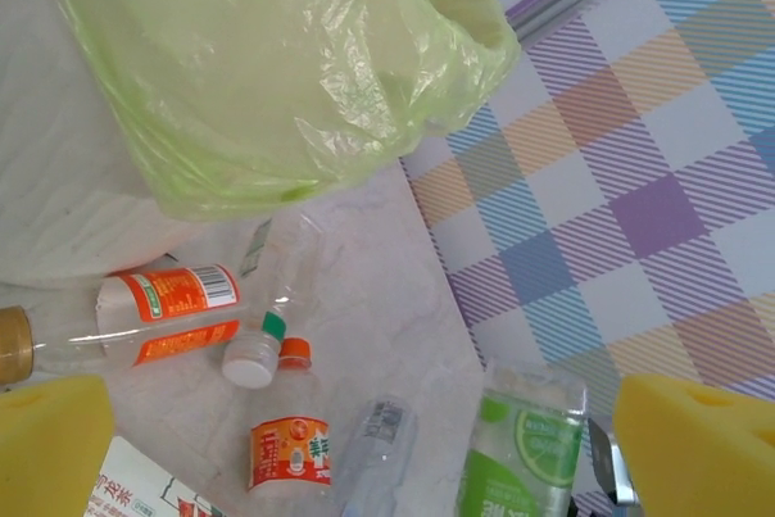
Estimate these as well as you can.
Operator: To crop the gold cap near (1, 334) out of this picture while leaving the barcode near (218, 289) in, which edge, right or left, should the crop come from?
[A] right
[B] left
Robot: B
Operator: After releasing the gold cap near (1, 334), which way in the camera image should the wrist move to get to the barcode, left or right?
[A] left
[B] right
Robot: B
